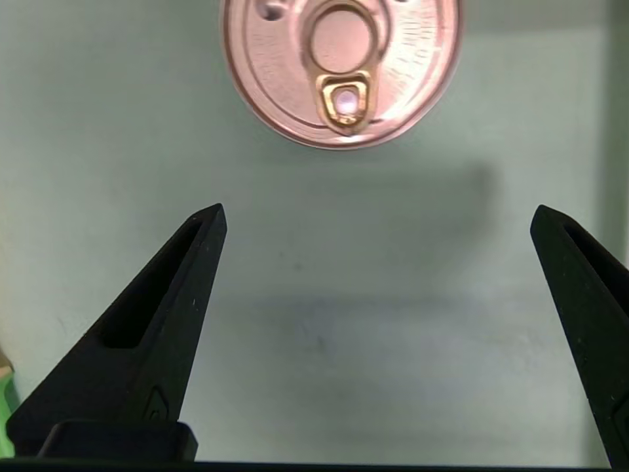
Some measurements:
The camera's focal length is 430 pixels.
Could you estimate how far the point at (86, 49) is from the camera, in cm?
17cm.
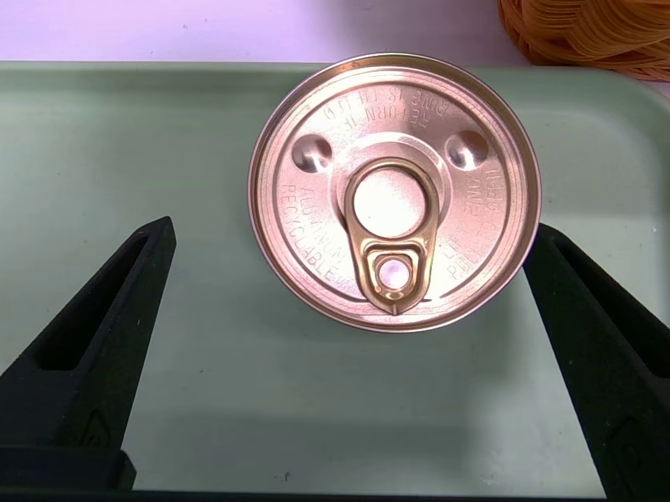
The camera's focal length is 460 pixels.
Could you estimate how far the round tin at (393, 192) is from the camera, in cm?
11cm.
